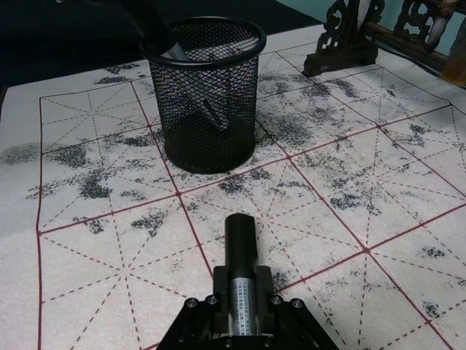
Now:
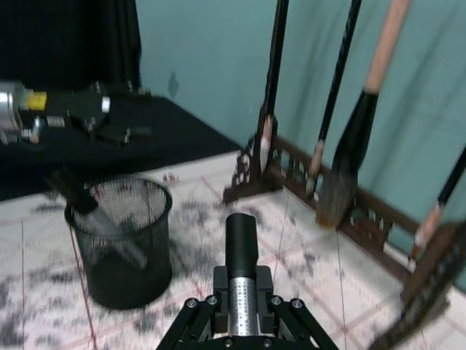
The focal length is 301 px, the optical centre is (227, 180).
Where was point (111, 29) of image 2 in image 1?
out of view
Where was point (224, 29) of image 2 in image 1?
out of view
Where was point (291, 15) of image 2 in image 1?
out of view
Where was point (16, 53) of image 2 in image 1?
out of view
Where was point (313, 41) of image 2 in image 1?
out of view
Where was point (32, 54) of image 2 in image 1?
out of view
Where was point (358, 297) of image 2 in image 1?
out of view
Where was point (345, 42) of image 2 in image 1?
out of view
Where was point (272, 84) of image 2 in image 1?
out of view
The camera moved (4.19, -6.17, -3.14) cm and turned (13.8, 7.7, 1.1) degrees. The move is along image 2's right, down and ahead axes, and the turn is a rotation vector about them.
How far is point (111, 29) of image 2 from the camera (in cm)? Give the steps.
In image 1: out of view, so can't triangulate
Estimated depth ≈ 92.1 cm
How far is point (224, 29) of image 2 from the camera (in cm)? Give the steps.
In image 1: out of view, so can't triangulate
Estimated depth ≈ 60.9 cm
